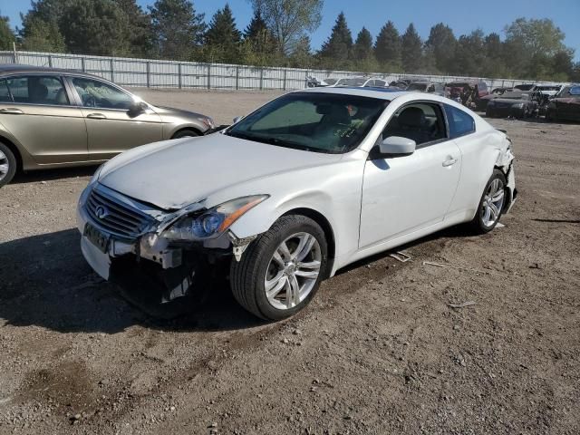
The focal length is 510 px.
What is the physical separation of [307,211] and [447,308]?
139 centimetres

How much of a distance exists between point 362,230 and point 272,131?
130 cm

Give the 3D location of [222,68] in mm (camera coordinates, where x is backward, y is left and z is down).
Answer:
(-41031, 5423, -11973)

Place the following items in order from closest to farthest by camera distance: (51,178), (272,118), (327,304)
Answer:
(327,304)
(272,118)
(51,178)

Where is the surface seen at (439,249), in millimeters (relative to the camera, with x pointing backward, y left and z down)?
(-5238, -1538, 330)

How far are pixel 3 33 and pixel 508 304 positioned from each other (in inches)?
2295

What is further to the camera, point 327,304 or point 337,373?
point 327,304

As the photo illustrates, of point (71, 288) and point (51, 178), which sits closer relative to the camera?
point (71, 288)

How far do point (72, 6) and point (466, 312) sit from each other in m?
74.1

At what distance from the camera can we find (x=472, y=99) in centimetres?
2934

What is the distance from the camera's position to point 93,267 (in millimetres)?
3578

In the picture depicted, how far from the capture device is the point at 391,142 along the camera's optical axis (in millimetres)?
3982

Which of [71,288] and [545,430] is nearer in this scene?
[545,430]

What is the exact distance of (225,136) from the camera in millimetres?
4684

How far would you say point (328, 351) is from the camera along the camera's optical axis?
3283mm

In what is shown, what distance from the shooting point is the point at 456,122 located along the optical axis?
509cm

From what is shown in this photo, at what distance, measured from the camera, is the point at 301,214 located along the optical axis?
11.7 ft

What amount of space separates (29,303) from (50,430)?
57.1 inches

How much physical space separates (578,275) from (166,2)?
265 feet

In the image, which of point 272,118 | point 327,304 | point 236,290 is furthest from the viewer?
point 272,118

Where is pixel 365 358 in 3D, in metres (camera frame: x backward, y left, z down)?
(-3.23, -0.48, 0.89)

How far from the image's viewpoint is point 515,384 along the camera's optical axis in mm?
3029

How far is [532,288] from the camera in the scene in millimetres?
4414
